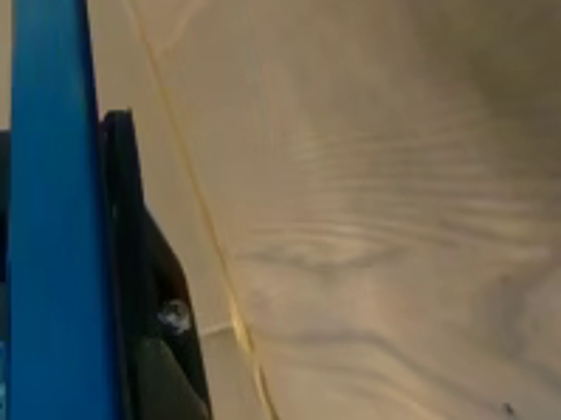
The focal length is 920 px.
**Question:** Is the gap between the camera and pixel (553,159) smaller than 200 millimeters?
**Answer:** no

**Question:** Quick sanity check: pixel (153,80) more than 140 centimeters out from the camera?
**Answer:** no

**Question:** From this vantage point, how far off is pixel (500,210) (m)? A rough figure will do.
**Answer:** 0.37

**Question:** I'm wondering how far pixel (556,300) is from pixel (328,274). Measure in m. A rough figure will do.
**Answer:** 0.25

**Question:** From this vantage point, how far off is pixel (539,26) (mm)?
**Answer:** 299

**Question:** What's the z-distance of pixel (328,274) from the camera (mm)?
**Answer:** 593

